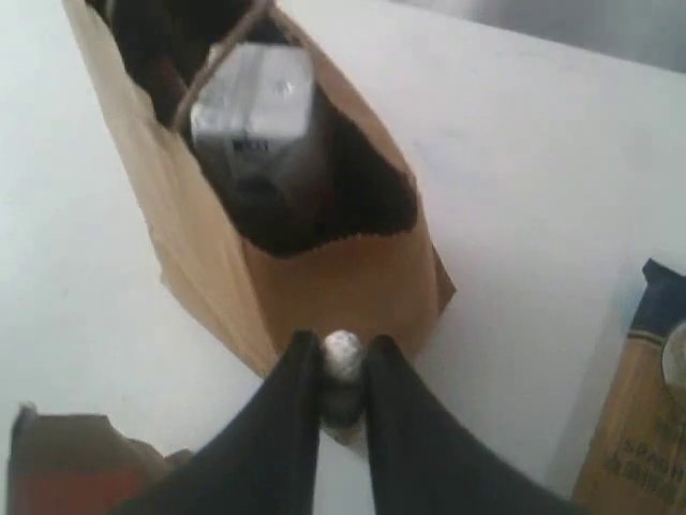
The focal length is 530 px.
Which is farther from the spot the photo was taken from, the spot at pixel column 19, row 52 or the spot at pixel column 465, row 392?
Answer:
the spot at pixel column 19, row 52
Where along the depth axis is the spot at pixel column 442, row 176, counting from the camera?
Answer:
492 millimetres
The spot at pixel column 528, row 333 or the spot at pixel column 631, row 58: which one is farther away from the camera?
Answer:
the spot at pixel column 631, row 58
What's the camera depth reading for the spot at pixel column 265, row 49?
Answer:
208 millimetres
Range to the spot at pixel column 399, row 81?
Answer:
567 millimetres
